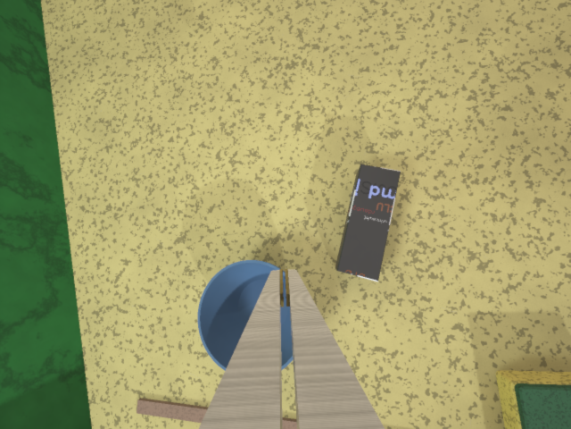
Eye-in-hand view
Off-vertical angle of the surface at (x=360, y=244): 90°
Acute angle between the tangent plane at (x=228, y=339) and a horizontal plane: 62°
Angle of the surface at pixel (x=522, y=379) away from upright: 1°
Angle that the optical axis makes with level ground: 77°
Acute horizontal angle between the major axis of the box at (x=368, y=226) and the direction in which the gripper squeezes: 73°
